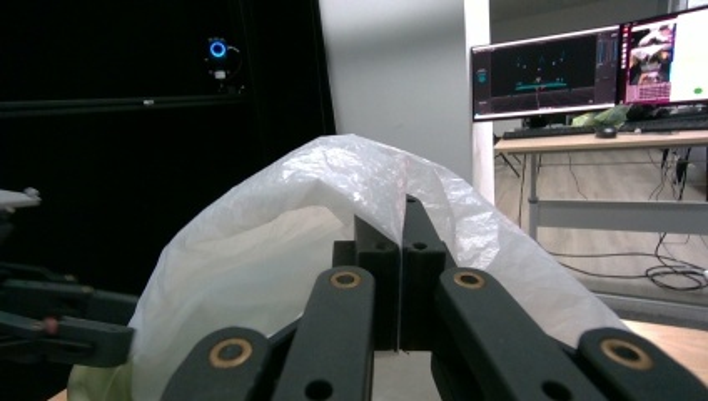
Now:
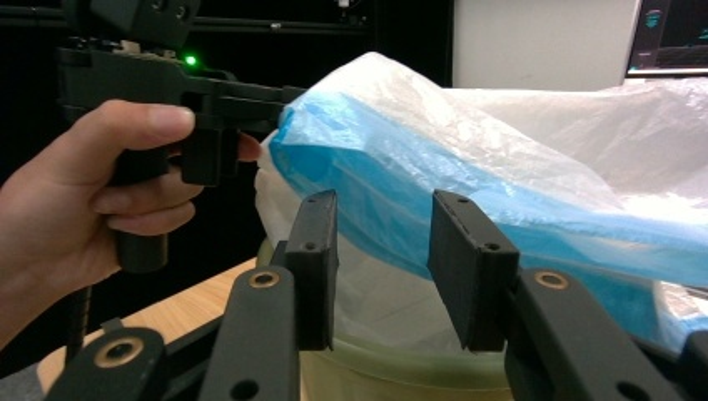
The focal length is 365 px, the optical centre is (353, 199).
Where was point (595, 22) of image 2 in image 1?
[442, 79]
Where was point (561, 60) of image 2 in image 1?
[423, 111]
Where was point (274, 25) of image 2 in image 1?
[147, 102]
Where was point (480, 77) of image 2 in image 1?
[360, 130]
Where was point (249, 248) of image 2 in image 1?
hidden
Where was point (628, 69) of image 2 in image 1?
[474, 115]
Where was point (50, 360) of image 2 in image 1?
out of view
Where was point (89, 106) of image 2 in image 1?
out of view
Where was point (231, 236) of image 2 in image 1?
hidden
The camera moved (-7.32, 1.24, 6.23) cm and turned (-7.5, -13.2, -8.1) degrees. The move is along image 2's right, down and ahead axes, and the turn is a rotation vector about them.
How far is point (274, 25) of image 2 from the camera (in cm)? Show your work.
Match in image 1: (147, 102)
Lens distortion: small
Without the rotation = (147, 102) rotated by (7.5, 13.2, 8.1) degrees = (257, 39)
Parallax in x = 257 − 274 = -17 px
Pixels from centre = 257 − 353 = -96 px
Depth = (focal length × move right − pixels from centre × move ahead) / parallax = (365 × (-7.32) − (-96) × 6.23) / (-17) = (-2671.8 − (-598.08)) / (-17) = -2073.72 / (-17) = 122.0 cm
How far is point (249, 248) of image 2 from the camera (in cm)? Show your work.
Match in image 1: hidden, so can't triangulate
Estimated depth ≈ 140.1 cm
